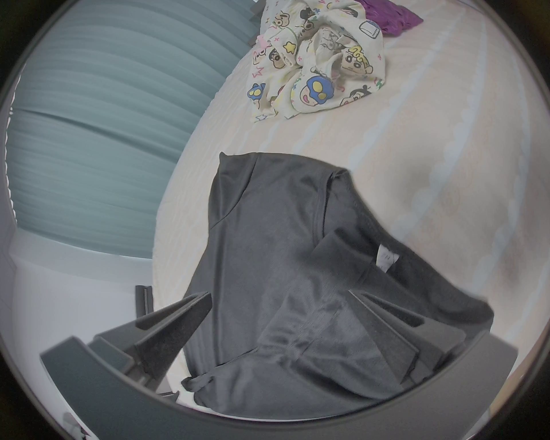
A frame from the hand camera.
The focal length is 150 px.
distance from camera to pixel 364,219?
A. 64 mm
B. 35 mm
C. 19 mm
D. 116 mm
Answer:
D.
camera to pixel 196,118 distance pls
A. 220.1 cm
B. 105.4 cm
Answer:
B.
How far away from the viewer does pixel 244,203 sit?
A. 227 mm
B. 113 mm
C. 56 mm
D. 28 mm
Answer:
A.
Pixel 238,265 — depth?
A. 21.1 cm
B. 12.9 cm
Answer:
A.
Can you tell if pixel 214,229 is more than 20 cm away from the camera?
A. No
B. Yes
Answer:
B.
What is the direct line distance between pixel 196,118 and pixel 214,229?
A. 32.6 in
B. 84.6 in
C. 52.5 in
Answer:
C.
